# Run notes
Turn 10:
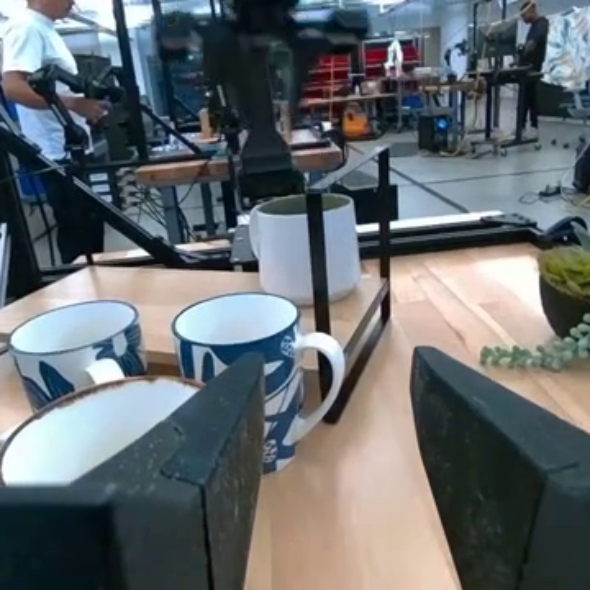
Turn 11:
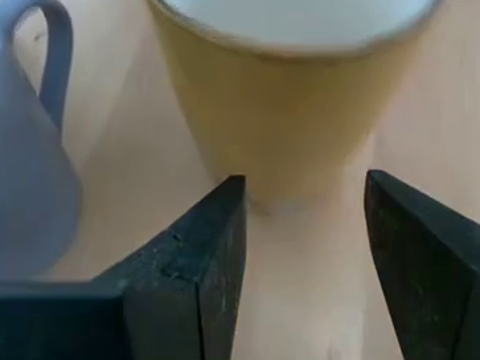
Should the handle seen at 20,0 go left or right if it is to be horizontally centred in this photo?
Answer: right
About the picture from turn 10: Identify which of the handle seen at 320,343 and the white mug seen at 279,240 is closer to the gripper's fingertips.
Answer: the handle
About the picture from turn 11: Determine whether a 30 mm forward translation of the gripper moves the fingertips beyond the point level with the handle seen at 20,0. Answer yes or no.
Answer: no
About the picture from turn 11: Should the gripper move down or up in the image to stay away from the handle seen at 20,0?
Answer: down
